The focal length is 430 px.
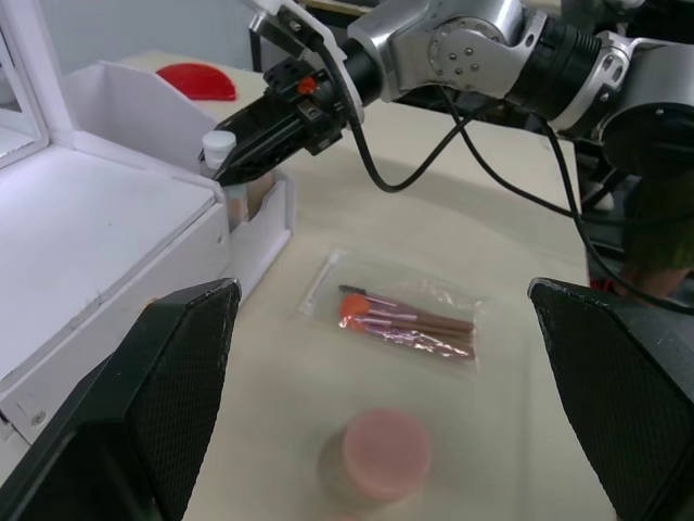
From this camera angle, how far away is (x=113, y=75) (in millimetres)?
378

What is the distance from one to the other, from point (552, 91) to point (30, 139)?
358 millimetres

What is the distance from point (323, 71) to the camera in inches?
10.81

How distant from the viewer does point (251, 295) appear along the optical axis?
38.0cm

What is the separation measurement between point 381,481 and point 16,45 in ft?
1.136

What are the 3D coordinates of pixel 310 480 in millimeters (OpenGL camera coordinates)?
(-23, -138, -262)

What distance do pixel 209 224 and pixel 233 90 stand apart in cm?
47.6

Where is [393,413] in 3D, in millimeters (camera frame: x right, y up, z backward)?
(31, -104, -287)

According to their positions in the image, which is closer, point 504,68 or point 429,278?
point 504,68

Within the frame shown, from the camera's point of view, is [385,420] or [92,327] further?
[385,420]

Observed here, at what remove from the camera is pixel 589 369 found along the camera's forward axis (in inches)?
3.05

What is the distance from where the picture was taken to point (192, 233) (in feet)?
0.829

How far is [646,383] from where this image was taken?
2.47 inches

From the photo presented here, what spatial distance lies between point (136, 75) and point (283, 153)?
18.7 cm

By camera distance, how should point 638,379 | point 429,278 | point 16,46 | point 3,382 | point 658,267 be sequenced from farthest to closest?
point 658,267 > point 429,278 > point 16,46 > point 3,382 > point 638,379

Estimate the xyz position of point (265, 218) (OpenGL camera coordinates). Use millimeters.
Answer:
(-69, 34, -359)

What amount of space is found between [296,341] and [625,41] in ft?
1.026

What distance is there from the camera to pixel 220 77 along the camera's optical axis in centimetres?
67.5

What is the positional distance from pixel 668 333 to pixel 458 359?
0.279 metres

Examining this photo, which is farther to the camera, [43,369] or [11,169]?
[11,169]

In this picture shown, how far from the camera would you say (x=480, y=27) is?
0.865 ft

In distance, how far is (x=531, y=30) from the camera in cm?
26.5

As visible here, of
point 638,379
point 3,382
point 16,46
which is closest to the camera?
point 638,379
